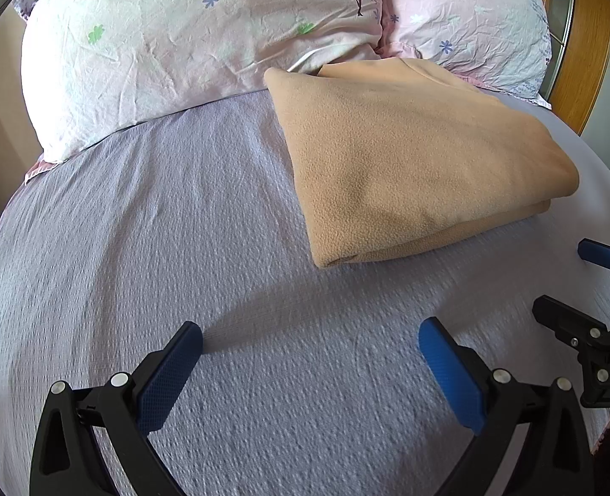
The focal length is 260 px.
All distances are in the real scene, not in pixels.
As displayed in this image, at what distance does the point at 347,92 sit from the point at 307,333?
141mm

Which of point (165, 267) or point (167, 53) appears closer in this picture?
point (165, 267)

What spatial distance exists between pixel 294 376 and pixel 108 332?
0.11 meters

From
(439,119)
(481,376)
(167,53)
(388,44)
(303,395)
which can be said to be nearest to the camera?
(481,376)

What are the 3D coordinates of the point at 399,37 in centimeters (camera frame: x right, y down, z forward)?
(13.9, -31.6, 27.7)

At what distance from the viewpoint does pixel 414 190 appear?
0.363 ft

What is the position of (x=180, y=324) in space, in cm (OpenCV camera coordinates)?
(-6.2, 3.8, 11.6)

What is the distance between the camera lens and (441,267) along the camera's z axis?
0.13 meters

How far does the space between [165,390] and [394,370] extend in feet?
0.30

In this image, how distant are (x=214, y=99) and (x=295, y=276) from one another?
0.840ft

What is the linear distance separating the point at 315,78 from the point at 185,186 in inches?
4.93

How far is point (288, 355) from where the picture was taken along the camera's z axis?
0.11 metres

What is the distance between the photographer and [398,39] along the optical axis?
0.28 metres

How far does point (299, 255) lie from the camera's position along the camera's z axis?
5.45 inches

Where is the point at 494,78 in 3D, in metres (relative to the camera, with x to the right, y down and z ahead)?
(0.362, -0.328, 0.321)

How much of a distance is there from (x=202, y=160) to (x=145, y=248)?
89 mm

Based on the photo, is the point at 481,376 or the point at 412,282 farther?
the point at 412,282

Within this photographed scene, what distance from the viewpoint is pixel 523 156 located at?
11.1 centimetres

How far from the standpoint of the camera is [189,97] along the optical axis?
24.1 cm

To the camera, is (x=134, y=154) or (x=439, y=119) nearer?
(x=439, y=119)

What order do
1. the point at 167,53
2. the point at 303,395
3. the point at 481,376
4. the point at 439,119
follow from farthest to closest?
the point at 167,53
the point at 439,119
the point at 303,395
the point at 481,376

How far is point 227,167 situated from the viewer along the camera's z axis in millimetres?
186

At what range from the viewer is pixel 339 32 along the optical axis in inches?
9.47
